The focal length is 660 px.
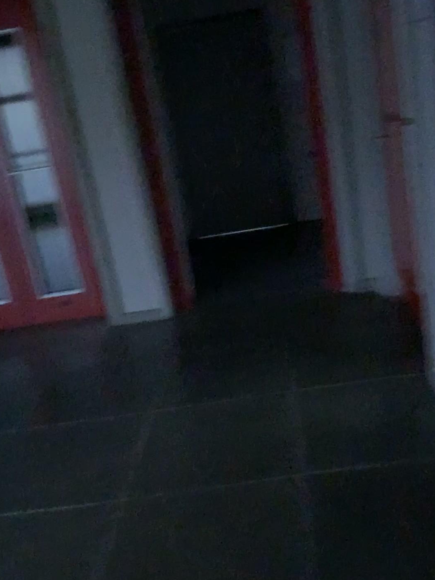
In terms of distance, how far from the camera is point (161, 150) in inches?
171

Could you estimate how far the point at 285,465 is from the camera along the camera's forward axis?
8.14 ft

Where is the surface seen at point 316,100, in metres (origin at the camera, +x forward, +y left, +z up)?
(4.03, -0.61, 1.17)

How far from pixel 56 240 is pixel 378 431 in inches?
112

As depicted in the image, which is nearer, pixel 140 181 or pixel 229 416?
pixel 229 416

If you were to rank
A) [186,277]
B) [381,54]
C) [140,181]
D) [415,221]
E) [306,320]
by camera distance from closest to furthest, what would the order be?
[415,221] < [381,54] < [306,320] < [140,181] < [186,277]

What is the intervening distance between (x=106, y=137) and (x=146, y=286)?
38.8 inches

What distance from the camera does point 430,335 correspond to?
9.64ft

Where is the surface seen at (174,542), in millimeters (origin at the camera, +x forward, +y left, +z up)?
(2169, 140, -823)

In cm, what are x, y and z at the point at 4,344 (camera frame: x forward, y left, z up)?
(446, 142, -37)

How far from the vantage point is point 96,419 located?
10.4 ft

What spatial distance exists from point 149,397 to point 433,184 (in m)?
1.71

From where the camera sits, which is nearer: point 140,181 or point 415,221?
point 415,221

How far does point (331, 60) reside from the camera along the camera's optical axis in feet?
12.9

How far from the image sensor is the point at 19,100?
14.3 ft

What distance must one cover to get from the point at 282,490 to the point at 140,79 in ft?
9.07

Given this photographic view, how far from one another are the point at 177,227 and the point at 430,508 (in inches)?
112

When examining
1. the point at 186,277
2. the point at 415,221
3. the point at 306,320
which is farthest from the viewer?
the point at 186,277

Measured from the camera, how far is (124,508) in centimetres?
240

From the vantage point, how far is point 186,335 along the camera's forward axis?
4.03 m

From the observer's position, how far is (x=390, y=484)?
7.37ft

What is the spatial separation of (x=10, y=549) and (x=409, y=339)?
2.11 m

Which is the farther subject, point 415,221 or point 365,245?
point 365,245
